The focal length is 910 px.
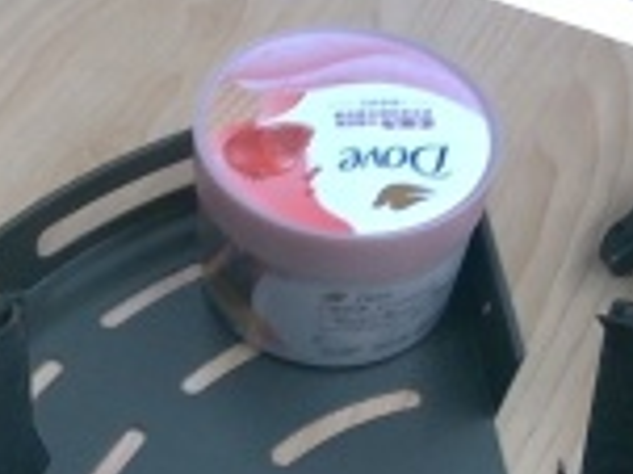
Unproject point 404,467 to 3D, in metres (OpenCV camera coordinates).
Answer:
(0.028, 0.075, 0.293)

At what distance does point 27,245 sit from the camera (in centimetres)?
30.8

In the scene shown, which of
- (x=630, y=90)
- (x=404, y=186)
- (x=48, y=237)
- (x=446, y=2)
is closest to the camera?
(x=404, y=186)

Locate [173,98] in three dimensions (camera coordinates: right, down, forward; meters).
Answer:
(-0.063, -0.060, 0.402)

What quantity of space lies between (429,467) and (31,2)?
293 mm

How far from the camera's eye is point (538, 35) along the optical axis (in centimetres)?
45.1

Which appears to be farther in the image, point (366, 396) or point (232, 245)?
point (366, 396)

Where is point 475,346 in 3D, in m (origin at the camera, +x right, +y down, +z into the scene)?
(0.055, 0.039, 0.324)

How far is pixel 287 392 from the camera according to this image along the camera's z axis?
1.012 feet

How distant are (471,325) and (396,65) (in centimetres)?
9.4

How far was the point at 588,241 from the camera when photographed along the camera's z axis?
1.207 ft

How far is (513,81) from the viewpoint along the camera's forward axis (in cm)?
42.7

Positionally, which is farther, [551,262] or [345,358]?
[551,262]

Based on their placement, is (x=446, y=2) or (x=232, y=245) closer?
(x=232, y=245)

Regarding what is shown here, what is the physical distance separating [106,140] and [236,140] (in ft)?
0.38

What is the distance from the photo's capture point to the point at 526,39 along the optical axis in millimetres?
449

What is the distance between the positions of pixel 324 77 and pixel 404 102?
0.03 m

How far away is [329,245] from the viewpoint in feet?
0.87

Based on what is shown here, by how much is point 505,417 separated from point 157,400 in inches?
4.64

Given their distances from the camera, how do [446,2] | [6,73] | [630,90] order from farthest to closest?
[446,2] > [630,90] > [6,73]

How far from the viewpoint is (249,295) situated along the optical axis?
0.30 metres

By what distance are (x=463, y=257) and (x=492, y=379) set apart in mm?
42

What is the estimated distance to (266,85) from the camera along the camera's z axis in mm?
301
